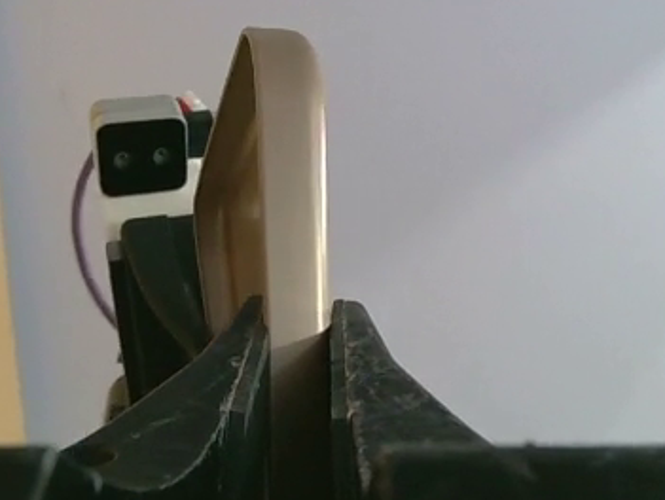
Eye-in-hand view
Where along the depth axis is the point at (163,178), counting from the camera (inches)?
About 13.9 in
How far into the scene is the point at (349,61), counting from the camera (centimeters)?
About 87.2 cm
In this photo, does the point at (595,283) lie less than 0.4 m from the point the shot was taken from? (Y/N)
N
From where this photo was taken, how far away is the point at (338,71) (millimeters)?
About 871 mm
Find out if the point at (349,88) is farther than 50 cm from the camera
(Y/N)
Y
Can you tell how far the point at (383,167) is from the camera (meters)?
About 0.885 m
